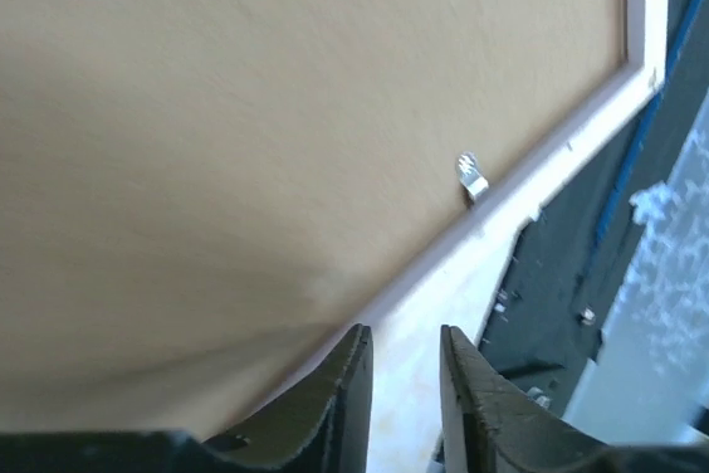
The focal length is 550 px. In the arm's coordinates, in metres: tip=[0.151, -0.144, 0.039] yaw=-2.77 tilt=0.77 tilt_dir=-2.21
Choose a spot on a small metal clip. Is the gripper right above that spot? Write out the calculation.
Small metal clip: pixel (473, 181)
Spot straight below the gripper: (352, 302)
Error right in the picture ≈ 0.051 m
Error up in the picture ≈ 0.027 m
Picture right, in the arm's axes = (cos(yaw), sin(yaw)) = (cos(-2.77), sin(-2.77)) = (-0.932, -0.363)
Picture up, in the arm's axes = (-sin(yaw), cos(yaw)) = (0.363, -0.932)
Move = error right × picture right + error up × picture up = 0.051 × (-0.932, -0.363) + 0.027 × (0.363, -0.932) = (-0.038, -0.044) m
New position = tip + move = (0.151, -0.144) + (-0.038, -0.044) = (0.113, -0.188) m
Distance to move = √((-0.038)² + (-0.044)²) = 0.058 m
Lined up (within 0.02 m)? 0.058 ≥ 0.02, so no
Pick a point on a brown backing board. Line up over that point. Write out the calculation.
Brown backing board: pixel (165, 141)
Spot straight below the gripper: (352, 302)
Error right in the picture ≈ -0.047 m
Error up in the picture ≈ 0.059 m
Picture right, in the arm's axes = (cos(yaw), sin(yaw)) = (cos(-2.77), sin(-2.77)) = (-0.932, -0.363)
Picture up, in the arm's axes = (-sin(yaw), cos(yaw)) = (0.363, -0.932)
Move = error right × picture right + error up × picture up = -0.047 × (-0.932, -0.363) + 0.059 × (0.363, -0.932) = (0.065, -0.038) m
New position = tip + move = (0.151, -0.144) + (0.065, -0.038) = (0.216, -0.182) m
Distance to move = √(0.065² + (-0.038)²) = 0.075 m
Lined up already (within 0.02 m)? 0.075 ≥ 0.02, so no
